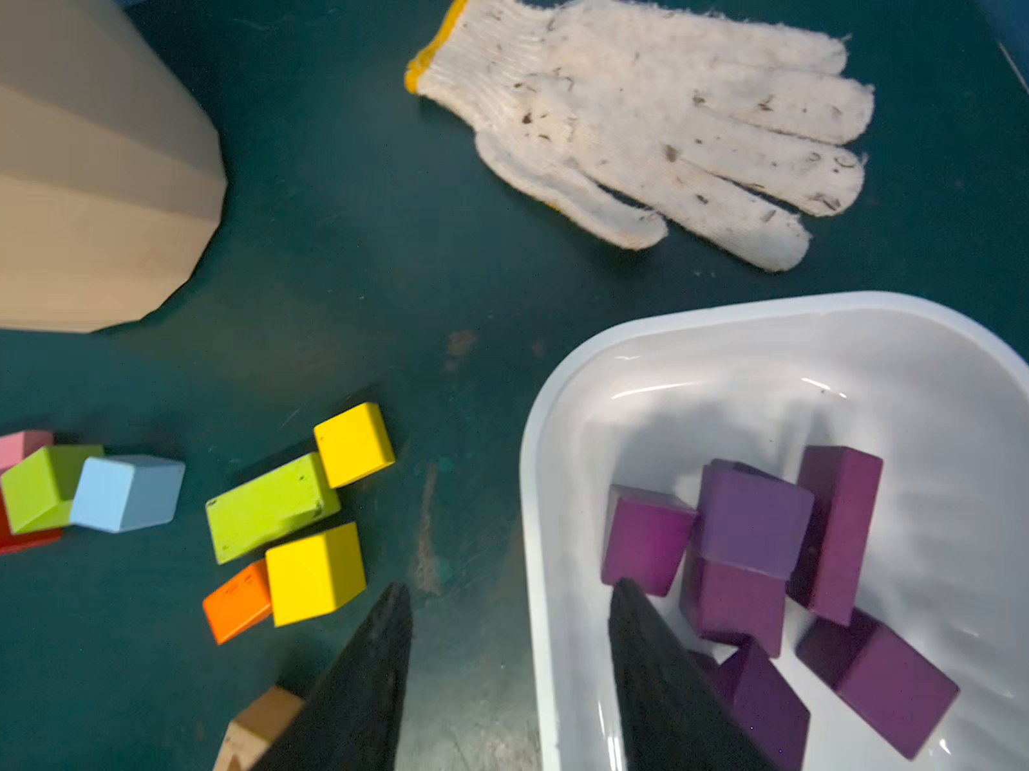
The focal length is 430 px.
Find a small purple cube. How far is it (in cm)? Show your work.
Location: (653, 521)
Opposite edges: (608, 534), (685, 550)
Span in the image = sqrt((685 - 608)^2 + (550 - 534)^2) = 79 px
Actual span ≈ 2.9 cm
Depth = focal length * actual span / span in the image = 430 * 2.9 / 79 = 15.8 cm
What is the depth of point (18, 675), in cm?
23.2
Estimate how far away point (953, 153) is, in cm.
20.8
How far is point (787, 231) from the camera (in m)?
0.206
